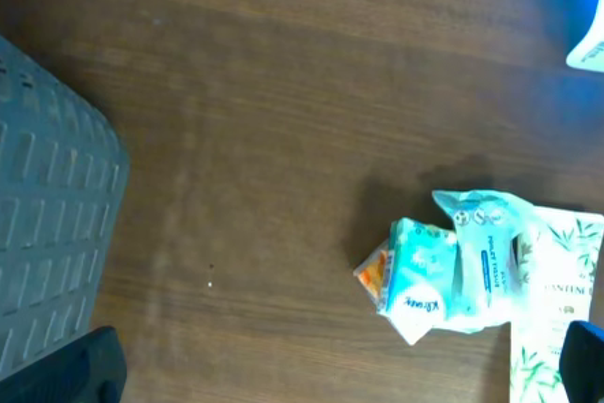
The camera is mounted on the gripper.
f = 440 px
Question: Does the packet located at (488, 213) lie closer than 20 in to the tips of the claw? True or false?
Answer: True.

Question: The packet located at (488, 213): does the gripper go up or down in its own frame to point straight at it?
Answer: Down.

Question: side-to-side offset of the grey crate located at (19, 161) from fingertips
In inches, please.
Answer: Left 6.7 in.

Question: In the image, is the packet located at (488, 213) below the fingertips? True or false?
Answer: False.

